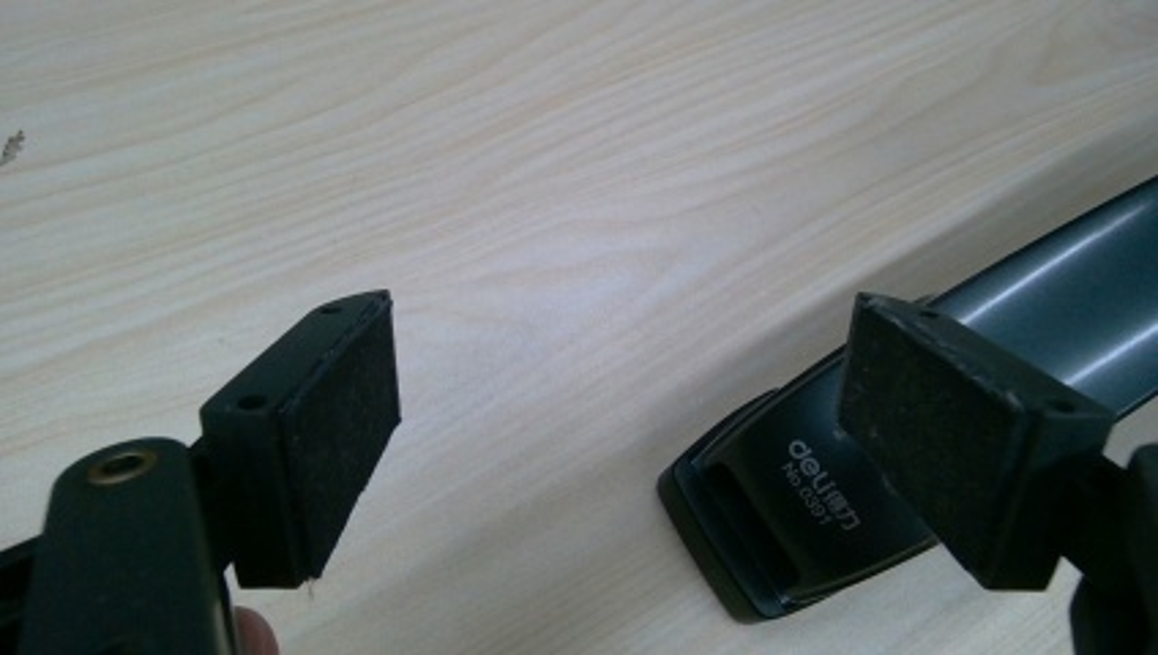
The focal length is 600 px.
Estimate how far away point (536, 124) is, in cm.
23.2
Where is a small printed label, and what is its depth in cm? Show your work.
Pixel: (815, 484)
Edges: (788, 448), (844, 528)
Apparent span = sqrt((844 - 788)**2 + (528 - 448)**2) = 98 px
True span ~ 2.0 cm
Distance = focal length * true span / apparent span = 600 * 2.0 / 98 = 12.2 cm
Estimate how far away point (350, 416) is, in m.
0.085
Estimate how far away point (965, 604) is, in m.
0.163
